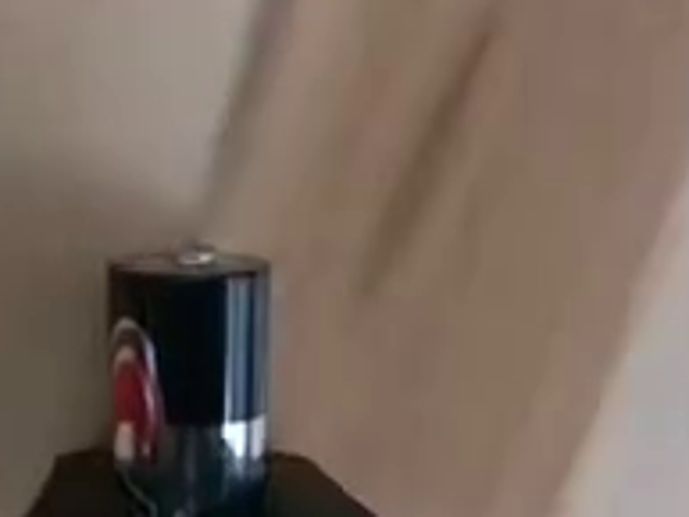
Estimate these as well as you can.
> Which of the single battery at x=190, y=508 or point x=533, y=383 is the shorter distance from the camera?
The single battery at x=190, y=508
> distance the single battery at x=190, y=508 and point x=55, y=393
2.4 cm
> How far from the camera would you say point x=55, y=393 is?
10.8 cm
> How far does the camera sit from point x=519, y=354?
12.0 cm
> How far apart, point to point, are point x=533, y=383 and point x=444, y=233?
1.8 cm
